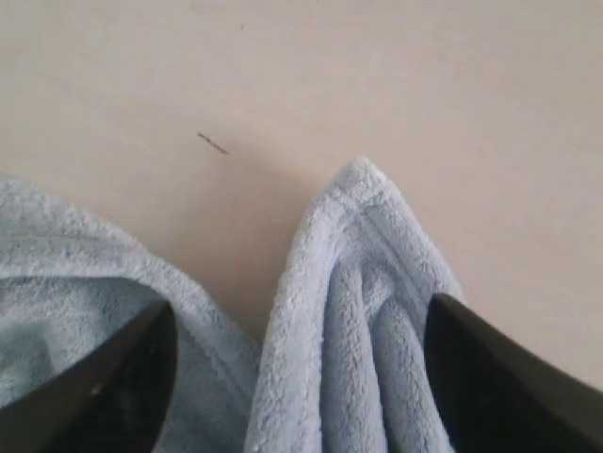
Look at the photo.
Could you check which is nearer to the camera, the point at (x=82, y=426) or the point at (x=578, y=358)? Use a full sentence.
Checking the point at (x=82, y=426) against the point at (x=578, y=358), the one with less depth is the point at (x=82, y=426).
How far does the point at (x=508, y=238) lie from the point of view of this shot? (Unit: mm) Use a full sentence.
The camera sees the point at (x=508, y=238) at a depth of 226 millimeters.
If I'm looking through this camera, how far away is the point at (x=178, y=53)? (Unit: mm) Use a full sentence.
In this image, the depth of the point at (x=178, y=53) is roughly 228 millimeters.
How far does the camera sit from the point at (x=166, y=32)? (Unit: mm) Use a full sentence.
In camera coordinates, the point at (x=166, y=32) has a depth of 229 millimeters.
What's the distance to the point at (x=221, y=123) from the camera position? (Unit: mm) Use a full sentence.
In this image, the depth of the point at (x=221, y=123) is roughly 225 millimeters.
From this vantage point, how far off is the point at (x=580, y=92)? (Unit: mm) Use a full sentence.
Seen from the camera, the point at (x=580, y=92) lies at a depth of 238 millimeters.
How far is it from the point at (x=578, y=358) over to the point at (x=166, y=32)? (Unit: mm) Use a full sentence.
The estimated distance from the point at (x=166, y=32) to the point at (x=578, y=358) is 252 millimeters.
